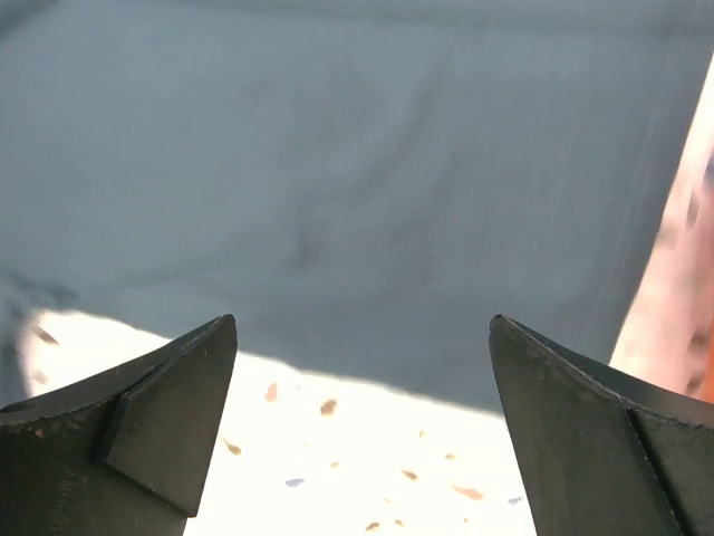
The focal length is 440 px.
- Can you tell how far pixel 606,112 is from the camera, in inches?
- 9.7 inches
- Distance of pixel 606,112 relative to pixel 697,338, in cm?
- 14.6 centimeters
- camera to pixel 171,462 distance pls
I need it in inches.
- 3.9 inches
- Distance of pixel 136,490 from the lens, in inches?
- 3.3 inches
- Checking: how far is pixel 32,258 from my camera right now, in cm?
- 29.7 centimeters
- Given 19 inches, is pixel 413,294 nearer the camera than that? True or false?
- True
